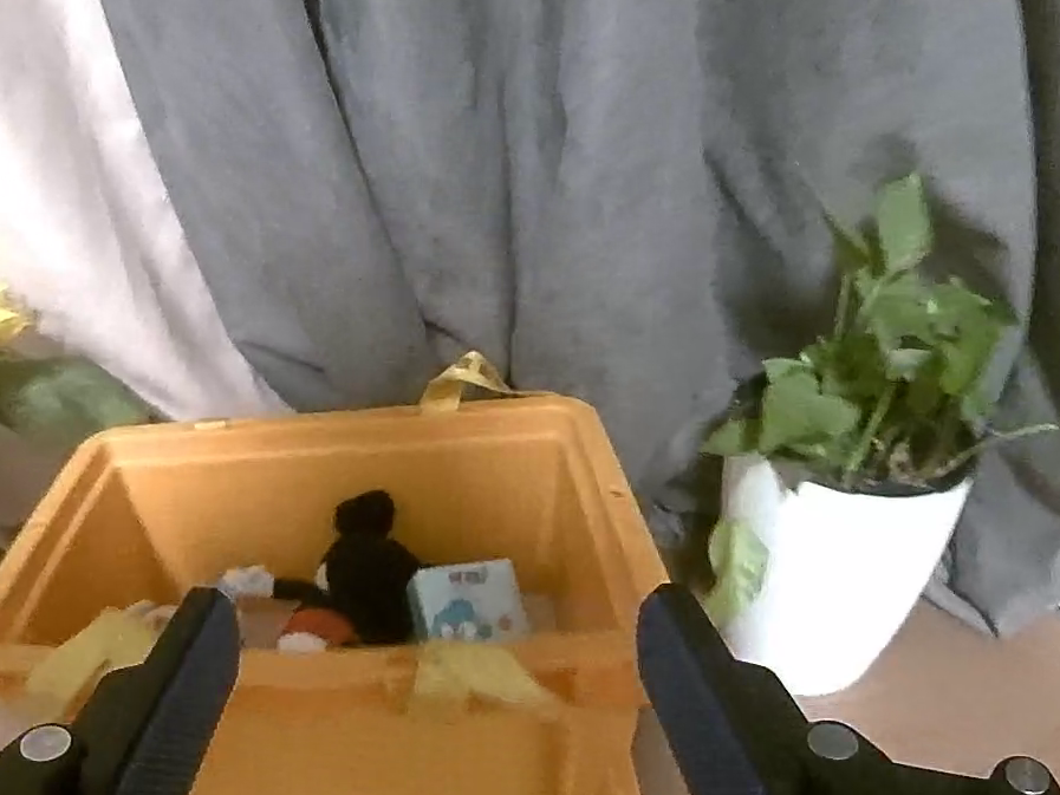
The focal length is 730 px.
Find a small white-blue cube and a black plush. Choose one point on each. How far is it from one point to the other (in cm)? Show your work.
Small white-blue cube: pixel (469, 594), depth ~ 34.1 cm
Black plush: pixel (368, 562), depth ~ 35.9 cm
Difference in the image plane ~ 5.1 cm
Depth difference = 35.9 - 34.1 = 1.8 cm
Total distance = sqrt(difference in the image plane**2 + depth difference**2) = sqrt(5.1**2 + 1.8**2) = 5.4 cm
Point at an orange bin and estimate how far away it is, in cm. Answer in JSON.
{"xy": [377, 757], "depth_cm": 27.2}
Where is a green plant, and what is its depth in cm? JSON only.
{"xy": [851, 521], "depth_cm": 28.1}
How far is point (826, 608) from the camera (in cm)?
31.3
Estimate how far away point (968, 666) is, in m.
0.342
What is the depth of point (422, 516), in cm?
40.8
